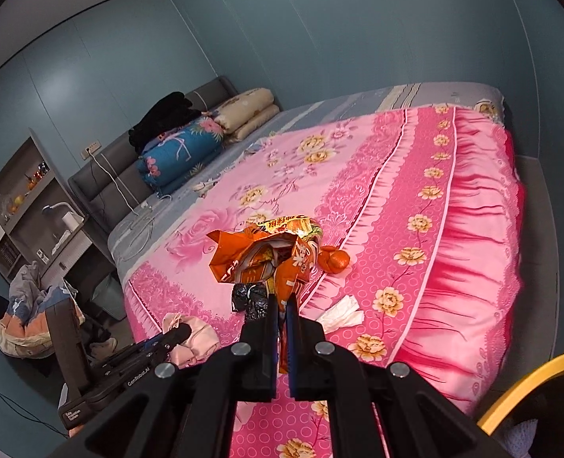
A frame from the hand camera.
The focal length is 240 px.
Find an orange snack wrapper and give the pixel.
column 267, row 254
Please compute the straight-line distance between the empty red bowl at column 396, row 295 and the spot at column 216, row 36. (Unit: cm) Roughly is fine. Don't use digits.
Not visible
